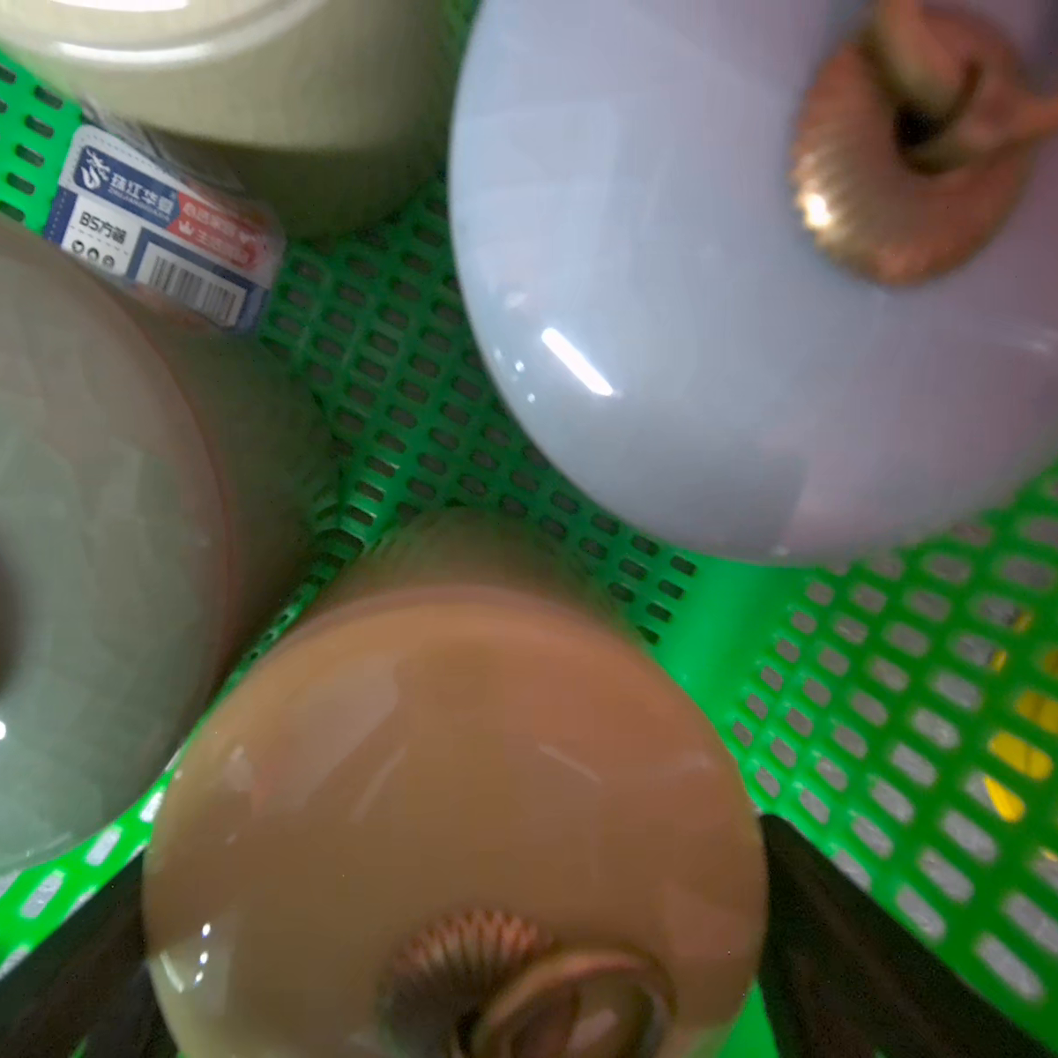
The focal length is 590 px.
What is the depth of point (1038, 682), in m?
0.094
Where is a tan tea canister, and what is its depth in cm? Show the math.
Location: (454, 778)
Endpoints: (173, 787), (743, 787)
Size in the image = 743 - 173 = 570 px
True size ≈ 6.8 cm
Depth = focal length × true size / size in the image = 590 × 6.8 / 570 = 7.0 cm
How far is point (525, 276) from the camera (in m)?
0.063
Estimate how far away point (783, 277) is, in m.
0.057
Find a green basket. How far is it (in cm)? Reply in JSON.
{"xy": [1004, 689], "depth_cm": 9.8}
